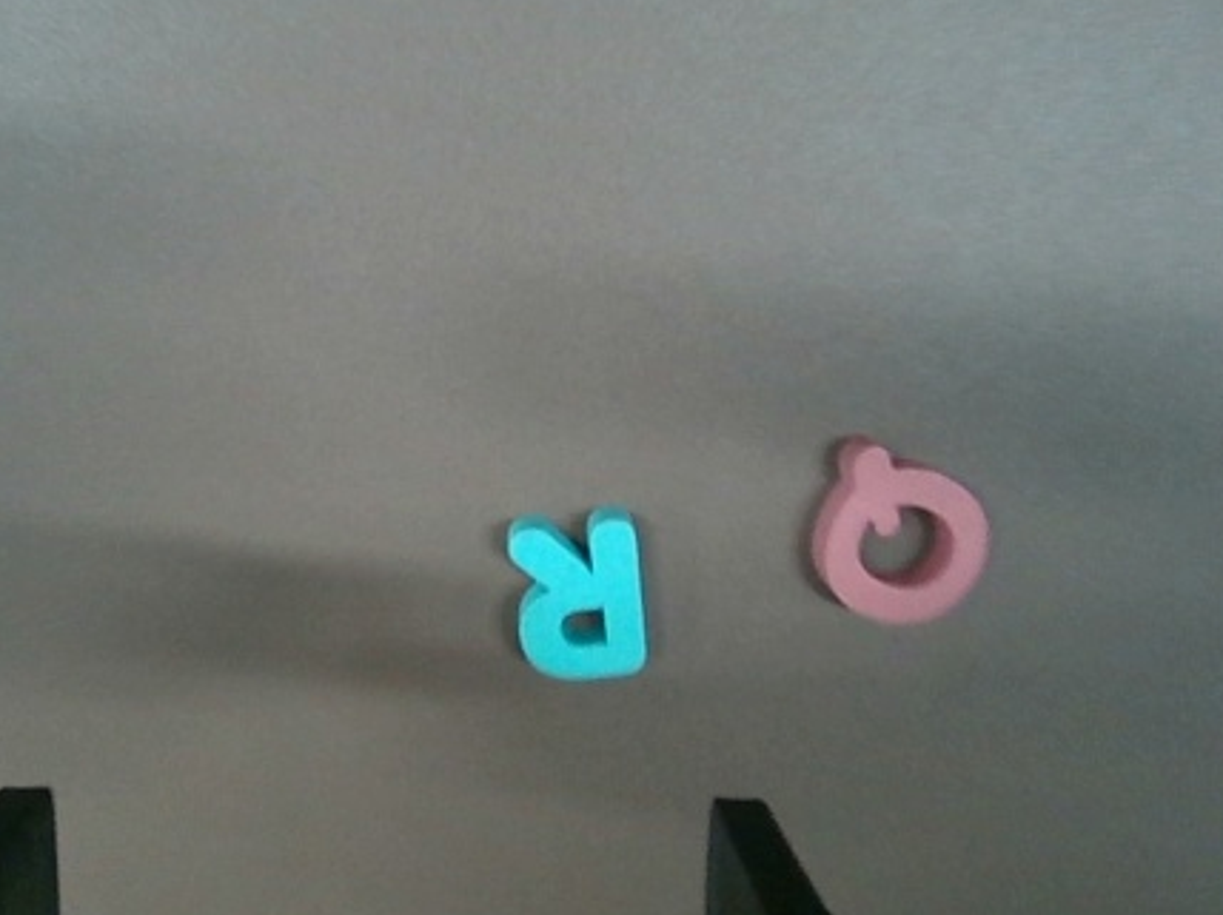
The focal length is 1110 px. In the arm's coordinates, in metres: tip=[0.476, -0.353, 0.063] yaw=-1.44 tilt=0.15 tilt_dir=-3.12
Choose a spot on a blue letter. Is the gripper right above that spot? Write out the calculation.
Blue letter: pixel (568, 591)
Where the gripper would land: (409, 655)
Gap right in the picture ≈ 0.032 m
Gap up in the picture ≈ 0.017 m
Picture right, in the arm's axes = (cos(yaw), sin(yaw)) = (cos(-1.44), sin(-1.44)) = (0.130, -0.991)
Picture up, in the arm's axes = (-sin(yaw), cos(yaw)) = (0.991, 0.130)
Move = gap right × picture right + gap up × picture up = 0.032 × (0.130, -0.991) + 0.017 × (0.991, 0.130) = (0.021, -0.030) m
Target = tip + move = (0.476, -0.353) + (0.021, -0.030) = (0.497, -0.383) m
Length of the move = √(0.021² + (-0.030)²) = 0.037 m
Lined up (within 0.02 m)? 0.037 ≥ 0.02, so no
